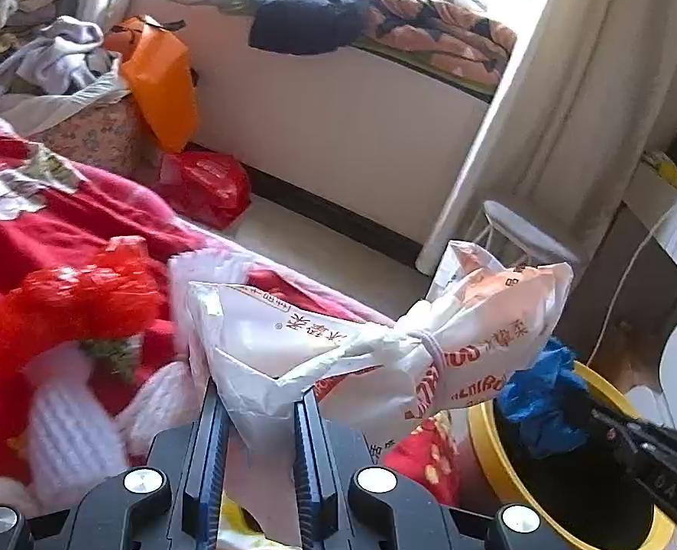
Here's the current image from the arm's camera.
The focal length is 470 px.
Q: Seen from the camera, which is farther off, the surface at column 387, row 165 or the surface at column 543, row 287?
1: the surface at column 543, row 287
2: the surface at column 387, row 165
A: 2
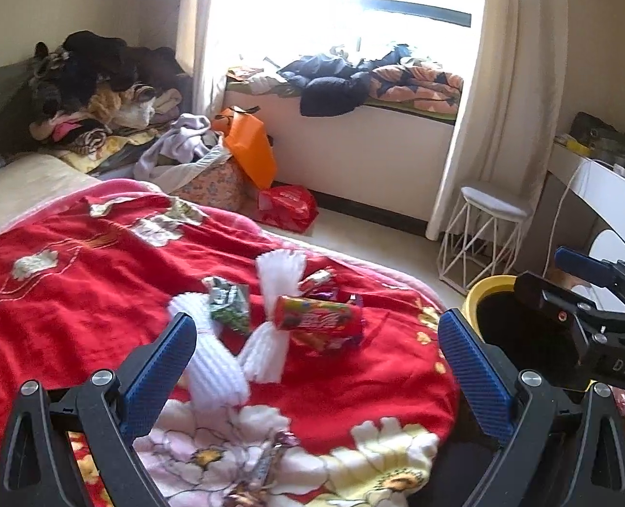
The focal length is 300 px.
Q: Seen from the camera, which is farther off, the surface at column 325, row 284 or the surface at column 445, row 428?
1: the surface at column 445, row 428
2: the surface at column 325, row 284
A: 2
